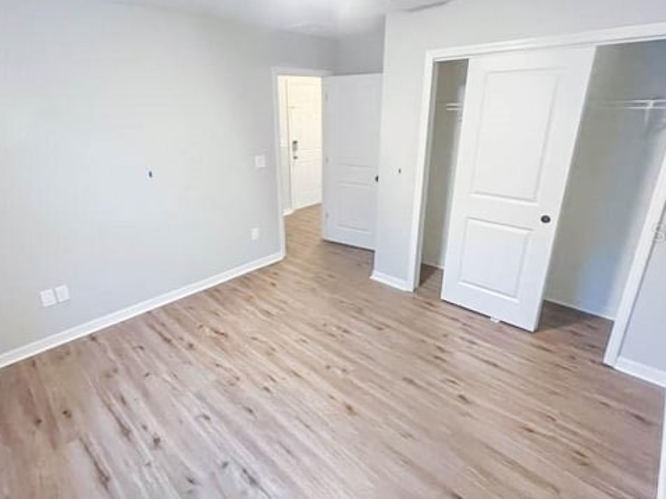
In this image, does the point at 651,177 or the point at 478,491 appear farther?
the point at 651,177

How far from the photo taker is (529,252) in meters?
2.73

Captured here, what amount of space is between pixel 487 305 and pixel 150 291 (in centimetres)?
273

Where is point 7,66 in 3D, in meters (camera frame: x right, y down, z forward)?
(-1.89, -1.07, 2.03)

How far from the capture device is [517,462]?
1.89m

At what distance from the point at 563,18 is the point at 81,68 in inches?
117

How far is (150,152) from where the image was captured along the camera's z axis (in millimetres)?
2789

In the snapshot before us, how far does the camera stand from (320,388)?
7.55ft

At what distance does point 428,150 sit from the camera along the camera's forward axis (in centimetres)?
305

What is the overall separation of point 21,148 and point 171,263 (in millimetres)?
1347

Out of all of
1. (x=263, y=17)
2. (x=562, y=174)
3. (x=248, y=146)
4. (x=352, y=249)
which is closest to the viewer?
(x=562, y=174)

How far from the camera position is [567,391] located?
2.34 m

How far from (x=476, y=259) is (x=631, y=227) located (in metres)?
1.08

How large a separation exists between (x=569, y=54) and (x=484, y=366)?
196 cm

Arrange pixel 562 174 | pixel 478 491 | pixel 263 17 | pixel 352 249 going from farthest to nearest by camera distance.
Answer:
pixel 352 249
pixel 263 17
pixel 562 174
pixel 478 491

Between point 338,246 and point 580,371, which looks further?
point 338,246

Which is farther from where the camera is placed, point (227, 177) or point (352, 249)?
point (352, 249)

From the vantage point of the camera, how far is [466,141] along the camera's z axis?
2.80 m

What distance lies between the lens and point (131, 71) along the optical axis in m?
2.54

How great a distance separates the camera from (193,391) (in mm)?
2246

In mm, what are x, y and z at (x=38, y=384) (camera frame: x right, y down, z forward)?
(-1815, 822, 2255)

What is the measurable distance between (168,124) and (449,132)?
8.12 feet

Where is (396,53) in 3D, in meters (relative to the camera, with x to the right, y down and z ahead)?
(0.49, -1.53, 2.90)
